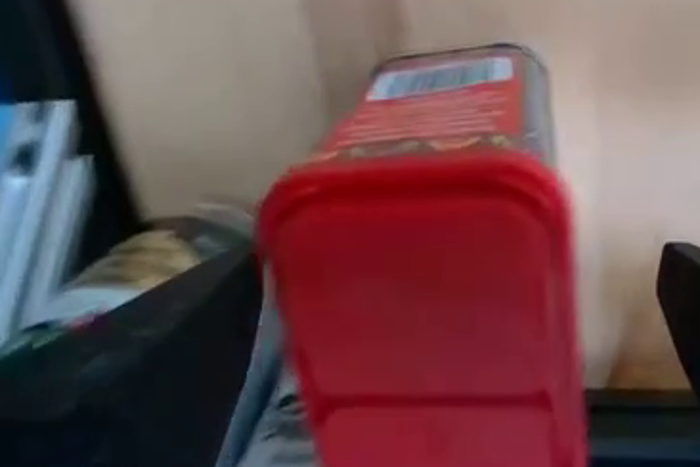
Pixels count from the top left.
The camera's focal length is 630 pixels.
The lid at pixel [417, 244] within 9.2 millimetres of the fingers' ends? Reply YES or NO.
NO

